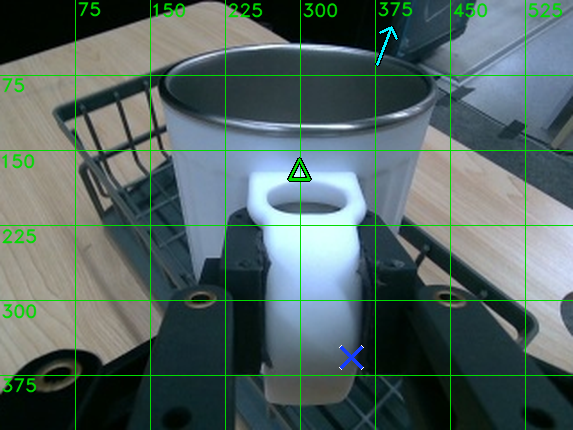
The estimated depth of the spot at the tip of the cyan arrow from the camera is 52.3 inches.
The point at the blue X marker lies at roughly 3.2 inches from the camera.
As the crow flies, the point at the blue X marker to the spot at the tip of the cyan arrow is 57.2 inches.
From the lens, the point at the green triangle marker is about 3.7 inches away.
